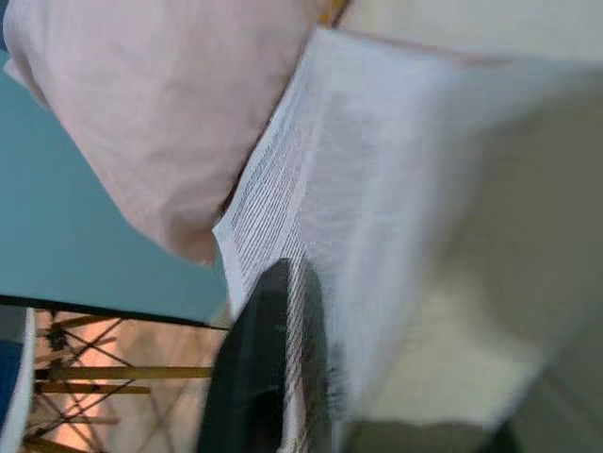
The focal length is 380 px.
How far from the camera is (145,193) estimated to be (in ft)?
0.918

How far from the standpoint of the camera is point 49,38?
237 mm

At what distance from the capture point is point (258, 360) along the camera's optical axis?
0.070m

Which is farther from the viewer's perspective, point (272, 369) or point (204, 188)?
point (204, 188)

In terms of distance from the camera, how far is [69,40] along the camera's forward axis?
234 millimetres

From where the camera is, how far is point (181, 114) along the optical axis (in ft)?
0.833

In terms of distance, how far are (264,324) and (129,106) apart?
0.723 feet

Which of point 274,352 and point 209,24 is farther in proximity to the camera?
point 209,24

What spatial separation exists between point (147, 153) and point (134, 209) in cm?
4.9

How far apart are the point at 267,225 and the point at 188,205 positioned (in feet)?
0.433

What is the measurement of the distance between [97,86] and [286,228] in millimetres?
176

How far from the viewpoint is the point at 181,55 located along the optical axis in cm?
23.4

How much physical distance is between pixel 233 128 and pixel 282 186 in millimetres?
106

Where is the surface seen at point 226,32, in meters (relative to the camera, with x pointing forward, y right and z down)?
(0.235, -0.046, -0.116)

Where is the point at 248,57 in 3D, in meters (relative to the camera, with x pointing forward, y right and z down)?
(0.249, -0.034, -0.106)

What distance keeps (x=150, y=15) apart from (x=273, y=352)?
0.226m

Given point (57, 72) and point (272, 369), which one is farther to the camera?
point (57, 72)

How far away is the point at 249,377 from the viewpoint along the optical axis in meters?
0.068

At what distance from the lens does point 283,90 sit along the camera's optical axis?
0.273 meters

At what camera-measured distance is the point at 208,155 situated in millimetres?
277

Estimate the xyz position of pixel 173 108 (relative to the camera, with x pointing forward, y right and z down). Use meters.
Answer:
(0.250, -0.083, -0.074)
